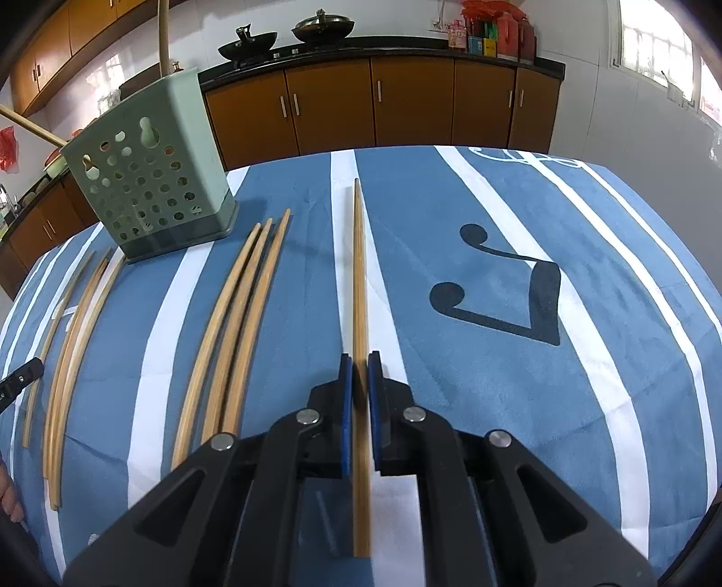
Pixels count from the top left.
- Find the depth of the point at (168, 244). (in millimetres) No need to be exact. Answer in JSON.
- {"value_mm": 203}
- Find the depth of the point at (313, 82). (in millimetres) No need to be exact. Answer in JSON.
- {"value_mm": 947}
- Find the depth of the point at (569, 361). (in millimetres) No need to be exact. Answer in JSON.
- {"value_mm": 119}
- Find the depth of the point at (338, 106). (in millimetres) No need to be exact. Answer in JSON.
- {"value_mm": 1054}
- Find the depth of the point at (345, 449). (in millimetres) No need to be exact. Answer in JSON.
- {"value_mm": 70}
